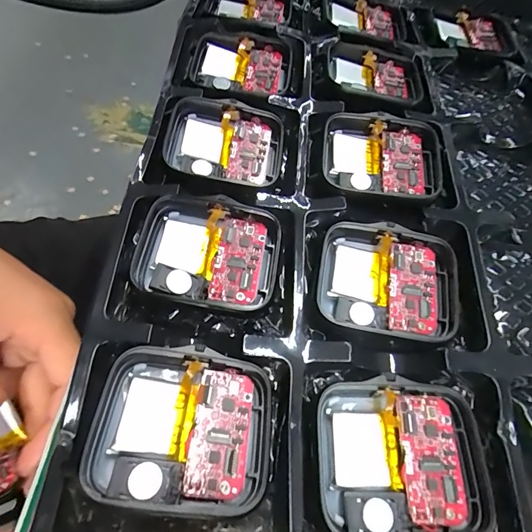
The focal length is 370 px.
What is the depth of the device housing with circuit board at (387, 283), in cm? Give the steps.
Endpoints: (317, 284), (458, 284)
True span ≈ 4.5 cm
Apparent span = 458 − 317 = 141 px
Depth = focal length × true span ÷ apparent span = 370 × 4.5 ÷ 141 = 11.8 cm
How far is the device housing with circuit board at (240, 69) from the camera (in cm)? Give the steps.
Endpoints: (192, 59), (292, 75)
True span ≈ 4.5 cm
Apparent span = √((292 − 192)² + (75 − 59)²) = 101 px
Depth = focal length × true span ÷ apparent span = 370 × 4.5 ÷ 101 = 16.5 cm
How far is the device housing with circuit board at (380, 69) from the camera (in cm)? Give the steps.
Endpoints: (327, 63), (421, 84)
True span ≈ 4.3 cm
Apparent span = √((421 − 327)² + (84 − 63)²) = 96 px
Depth = focal length × true span ÷ apparent span = 370 × 4.3 ÷ 96 = 16.6 cm
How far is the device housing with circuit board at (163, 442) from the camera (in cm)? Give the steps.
Endpoints: (87, 437), (271, 437)
True span ≈ 4.6 cm
Apparent span = 271 − 87 = 184 px
Depth = focal length × true span ÷ apparent span = 370 × 4.6 ÷ 184 = 9.2 cm
